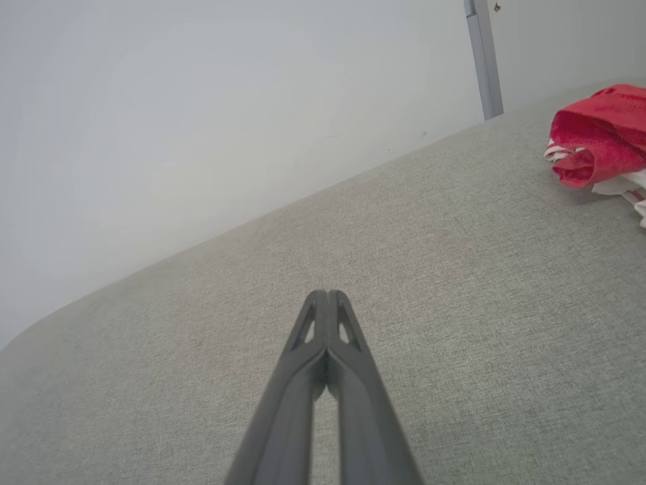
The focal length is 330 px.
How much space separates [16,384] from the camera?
41.2 cm

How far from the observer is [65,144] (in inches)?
20.33

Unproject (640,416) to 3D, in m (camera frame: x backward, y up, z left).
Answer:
(-0.127, -0.069, -0.126)

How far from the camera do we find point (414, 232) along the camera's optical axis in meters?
0.269

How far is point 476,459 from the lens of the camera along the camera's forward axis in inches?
5.62

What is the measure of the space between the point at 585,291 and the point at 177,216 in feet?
1.909

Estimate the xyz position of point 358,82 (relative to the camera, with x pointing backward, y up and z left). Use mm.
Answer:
(-524, 251, -55)

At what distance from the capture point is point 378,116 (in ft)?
1.809

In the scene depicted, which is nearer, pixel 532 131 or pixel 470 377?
pixel 470 377

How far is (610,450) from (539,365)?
0.041 m

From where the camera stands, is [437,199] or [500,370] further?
[437,199]

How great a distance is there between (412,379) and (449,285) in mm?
67

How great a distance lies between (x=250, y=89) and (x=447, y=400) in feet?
1.648

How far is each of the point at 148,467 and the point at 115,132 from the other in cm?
48.9

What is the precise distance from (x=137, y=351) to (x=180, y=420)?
0.122 m

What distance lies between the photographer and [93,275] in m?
0.616

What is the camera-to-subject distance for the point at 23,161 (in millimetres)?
517

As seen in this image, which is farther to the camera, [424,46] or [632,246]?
[424,46]

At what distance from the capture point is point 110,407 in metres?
0.275

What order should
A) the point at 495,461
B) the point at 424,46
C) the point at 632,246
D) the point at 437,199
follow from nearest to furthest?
the point at 495,461
the point at 632,246
the point at 437,199
the point at 424,46

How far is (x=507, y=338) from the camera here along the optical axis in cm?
17.5

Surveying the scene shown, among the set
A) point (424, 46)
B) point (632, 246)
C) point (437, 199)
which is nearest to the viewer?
point (632, 246)

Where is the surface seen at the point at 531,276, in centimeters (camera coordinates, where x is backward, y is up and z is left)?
(-19.5, -2.0, -12.2)
